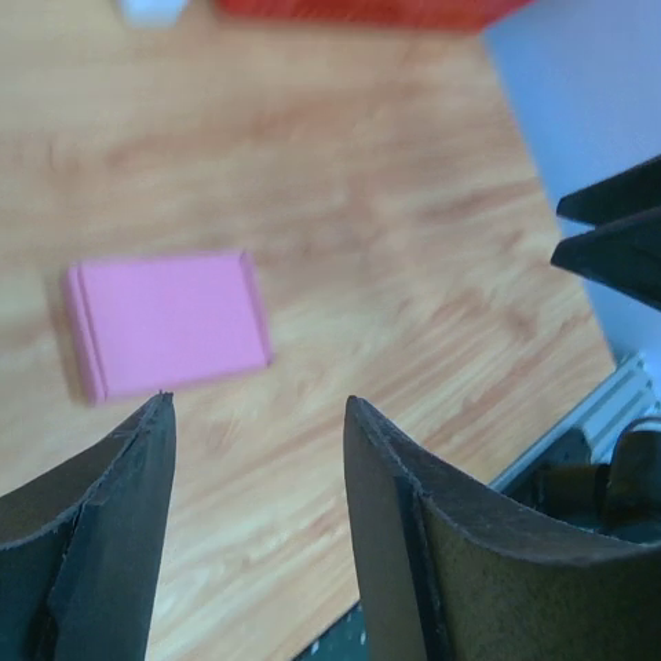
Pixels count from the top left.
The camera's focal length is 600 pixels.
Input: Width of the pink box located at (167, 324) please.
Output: 8.3 cm
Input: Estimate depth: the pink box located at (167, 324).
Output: 37.5 cm
